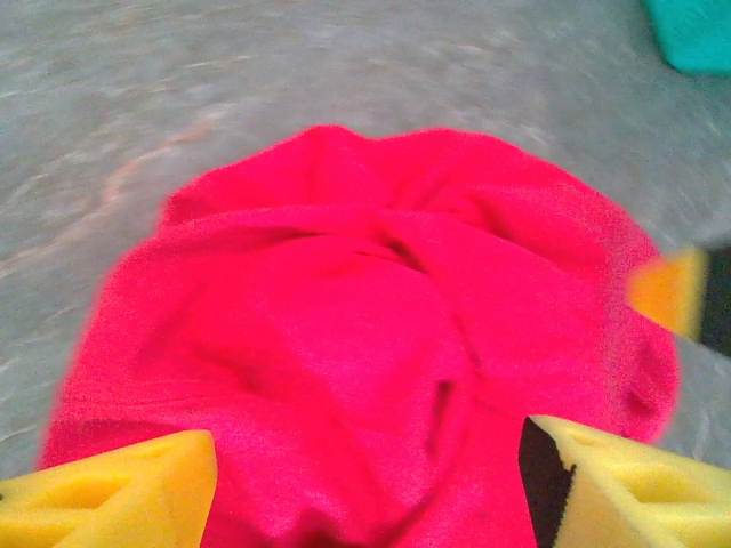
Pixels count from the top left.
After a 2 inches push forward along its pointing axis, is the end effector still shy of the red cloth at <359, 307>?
yes
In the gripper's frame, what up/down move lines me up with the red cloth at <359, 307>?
1.0 inches down
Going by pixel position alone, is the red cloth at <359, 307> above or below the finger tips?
above
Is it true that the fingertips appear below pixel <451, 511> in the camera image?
no
